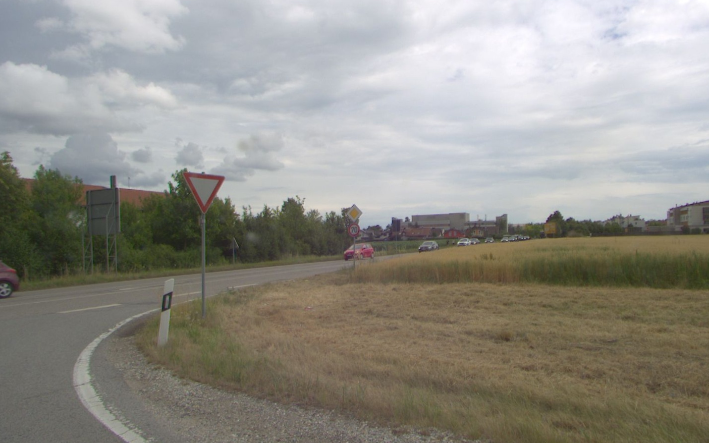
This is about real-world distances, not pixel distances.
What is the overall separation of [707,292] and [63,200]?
38656mm

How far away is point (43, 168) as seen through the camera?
38.4 m

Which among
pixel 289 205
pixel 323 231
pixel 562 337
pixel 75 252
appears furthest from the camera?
pixel 323 231

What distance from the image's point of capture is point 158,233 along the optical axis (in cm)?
4554

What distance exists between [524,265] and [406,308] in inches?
276

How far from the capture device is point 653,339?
288 inches

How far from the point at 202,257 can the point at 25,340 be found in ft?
115

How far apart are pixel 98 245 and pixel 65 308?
24.1 m

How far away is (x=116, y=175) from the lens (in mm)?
27028

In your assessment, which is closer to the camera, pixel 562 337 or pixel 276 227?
pixel 562 337

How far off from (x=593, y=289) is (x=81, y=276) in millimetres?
24566

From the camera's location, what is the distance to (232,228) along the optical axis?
4629 centimetres

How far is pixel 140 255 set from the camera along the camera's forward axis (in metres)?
36.1

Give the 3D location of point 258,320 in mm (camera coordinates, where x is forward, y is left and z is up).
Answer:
(9409, 1849, -1843)

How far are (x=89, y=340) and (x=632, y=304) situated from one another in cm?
1134

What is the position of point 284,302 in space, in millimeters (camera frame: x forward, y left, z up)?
(12143, 1747, -1947)

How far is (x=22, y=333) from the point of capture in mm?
8559

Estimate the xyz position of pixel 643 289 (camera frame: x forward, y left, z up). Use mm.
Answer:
(13839, -8383, -1891)

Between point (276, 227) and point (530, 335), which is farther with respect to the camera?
point (276, 227)

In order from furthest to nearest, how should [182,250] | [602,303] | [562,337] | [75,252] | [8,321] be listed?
[182,250], [75,252], [602,303], [8,321], [562,337]

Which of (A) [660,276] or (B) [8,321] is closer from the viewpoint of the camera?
(B) [8,321]

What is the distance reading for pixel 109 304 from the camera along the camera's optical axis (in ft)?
41.1

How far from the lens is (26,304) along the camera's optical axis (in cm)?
1388
